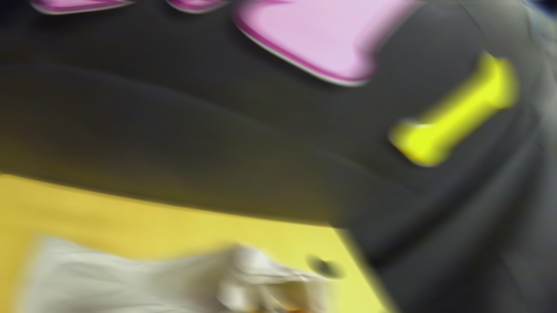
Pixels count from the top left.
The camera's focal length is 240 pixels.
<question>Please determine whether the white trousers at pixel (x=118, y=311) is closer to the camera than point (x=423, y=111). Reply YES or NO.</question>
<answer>YES.</answer>
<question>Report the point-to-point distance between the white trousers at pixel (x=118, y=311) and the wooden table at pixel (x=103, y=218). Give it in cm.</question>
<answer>Estimated: 17.6 cm.</answer>
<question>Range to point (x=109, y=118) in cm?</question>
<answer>About 20.6 cm.</answer>
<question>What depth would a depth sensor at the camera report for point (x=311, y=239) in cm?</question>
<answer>That's 51.6 cm.</answer>
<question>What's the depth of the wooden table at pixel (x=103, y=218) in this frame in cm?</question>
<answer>About 28.5 cm from the camera.</answer>
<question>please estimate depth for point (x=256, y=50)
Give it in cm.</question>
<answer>I'd say 20.8 cm.</answer>
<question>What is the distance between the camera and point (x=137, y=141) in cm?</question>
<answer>24.3 cm.</answer>
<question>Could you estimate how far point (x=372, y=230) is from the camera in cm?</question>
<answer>It's roughly 66.1 cm from the lens.</answer>
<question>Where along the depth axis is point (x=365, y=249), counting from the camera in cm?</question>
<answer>71.2 cm.</answer>
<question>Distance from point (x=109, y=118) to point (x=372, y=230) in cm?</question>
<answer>Straight line: 72.3 cm.</answer>
